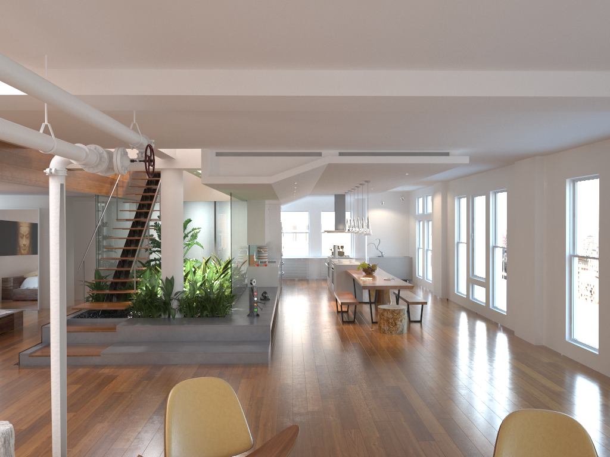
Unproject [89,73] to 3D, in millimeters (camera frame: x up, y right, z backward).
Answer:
(1037, -1443, -3529)

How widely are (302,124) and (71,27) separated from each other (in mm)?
2554

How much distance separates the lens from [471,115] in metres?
4.63

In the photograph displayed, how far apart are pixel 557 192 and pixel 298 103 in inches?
191

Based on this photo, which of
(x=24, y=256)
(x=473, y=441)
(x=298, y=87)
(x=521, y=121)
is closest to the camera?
(x=298, y=87)

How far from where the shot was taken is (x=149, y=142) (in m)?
4.32

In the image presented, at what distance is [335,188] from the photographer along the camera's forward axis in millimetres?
11619

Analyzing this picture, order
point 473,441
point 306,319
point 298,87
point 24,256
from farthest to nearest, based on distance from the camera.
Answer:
point 24,256 → point 306,319 → point 473,441 → point 298,87

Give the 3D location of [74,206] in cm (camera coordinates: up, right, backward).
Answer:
(50, -534, -1221)

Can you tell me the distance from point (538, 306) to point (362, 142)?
3.68m

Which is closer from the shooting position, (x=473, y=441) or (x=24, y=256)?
(x=473, y=441)

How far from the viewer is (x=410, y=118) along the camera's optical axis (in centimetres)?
478

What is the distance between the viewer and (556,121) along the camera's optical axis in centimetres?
494

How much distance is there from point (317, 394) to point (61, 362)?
257 cm

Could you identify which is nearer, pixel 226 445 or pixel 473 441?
pixel 226 445

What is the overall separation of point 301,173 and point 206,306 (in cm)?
254

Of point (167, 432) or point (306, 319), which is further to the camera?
point (306, 319)

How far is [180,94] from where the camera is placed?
3.55 m

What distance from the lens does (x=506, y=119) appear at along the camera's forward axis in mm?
4821

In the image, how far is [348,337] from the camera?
811cm

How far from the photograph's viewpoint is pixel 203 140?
602 cm

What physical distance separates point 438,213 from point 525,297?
487 cm

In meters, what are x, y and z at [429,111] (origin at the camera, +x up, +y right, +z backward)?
(0.99, 1.05, -4.48)
